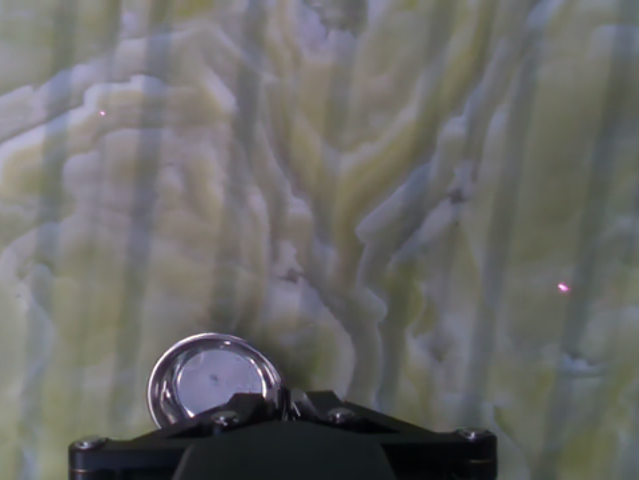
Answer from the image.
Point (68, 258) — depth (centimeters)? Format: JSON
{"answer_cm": 26.4}
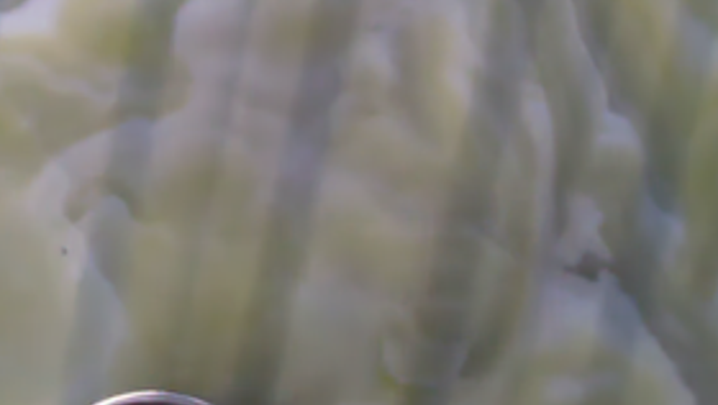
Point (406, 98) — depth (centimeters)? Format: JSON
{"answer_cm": 26.5}
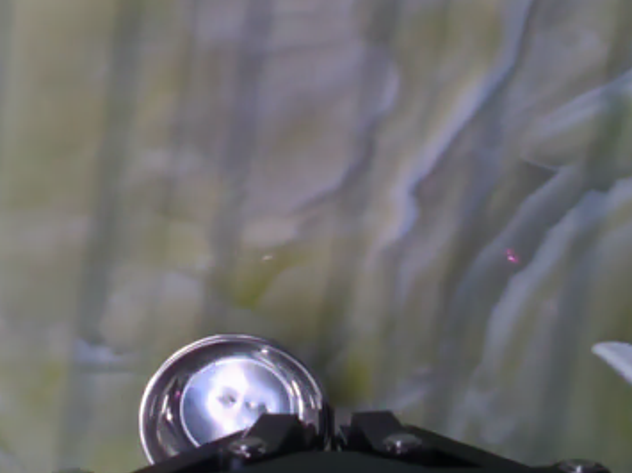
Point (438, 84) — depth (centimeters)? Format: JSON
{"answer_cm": 26.1}
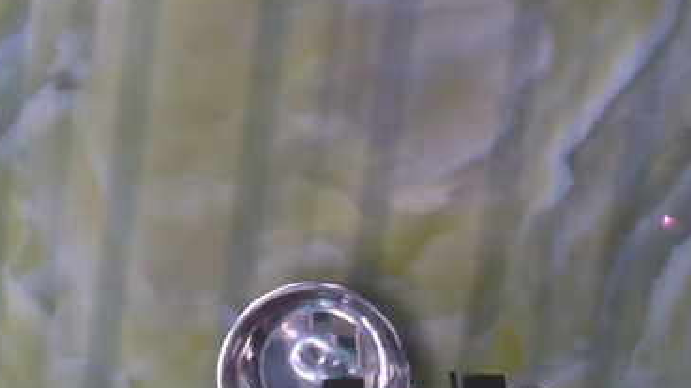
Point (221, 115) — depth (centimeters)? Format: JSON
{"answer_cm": 27.4}
